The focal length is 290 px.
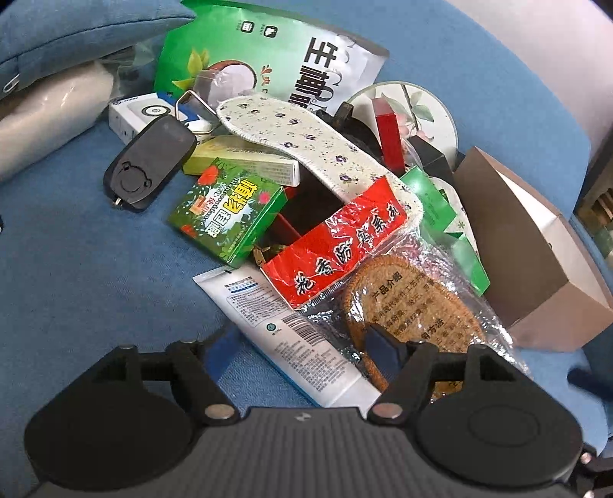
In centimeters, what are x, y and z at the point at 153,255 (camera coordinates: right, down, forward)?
(-10.2, -0.3, 17.8)

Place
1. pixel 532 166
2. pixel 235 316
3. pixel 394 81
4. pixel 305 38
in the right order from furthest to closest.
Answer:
pixel 532 166
pixel 394 81
pixel 305 38
pixel 235 316

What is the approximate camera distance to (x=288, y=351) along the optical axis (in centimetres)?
15.2

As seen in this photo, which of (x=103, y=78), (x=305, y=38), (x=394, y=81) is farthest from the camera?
(x=394, y=81)

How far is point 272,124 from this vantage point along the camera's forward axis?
228 millimetres

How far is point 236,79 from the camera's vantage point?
0.996ft

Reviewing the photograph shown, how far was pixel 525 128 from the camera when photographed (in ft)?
1.17

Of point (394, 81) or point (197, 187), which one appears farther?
point (394, 81)

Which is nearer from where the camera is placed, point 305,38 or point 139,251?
point 139,251

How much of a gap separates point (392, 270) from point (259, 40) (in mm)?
329

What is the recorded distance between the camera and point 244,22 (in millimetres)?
263

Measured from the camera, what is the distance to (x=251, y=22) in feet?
0.87

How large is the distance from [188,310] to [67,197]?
156 millimetres

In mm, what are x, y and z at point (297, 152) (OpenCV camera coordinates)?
(-3, -80, 203)

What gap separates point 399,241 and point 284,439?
142 millimetres

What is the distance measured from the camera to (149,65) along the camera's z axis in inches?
10.44

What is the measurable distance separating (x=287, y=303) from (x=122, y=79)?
301 mm

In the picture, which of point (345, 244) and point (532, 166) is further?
point (532, 166)

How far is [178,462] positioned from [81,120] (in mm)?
312

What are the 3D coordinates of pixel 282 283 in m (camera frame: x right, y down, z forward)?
(-0.012, 0.015, 0.170)

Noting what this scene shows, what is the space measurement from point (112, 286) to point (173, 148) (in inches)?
4.90

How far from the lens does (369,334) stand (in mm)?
131

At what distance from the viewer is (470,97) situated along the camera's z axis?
339 millimetres
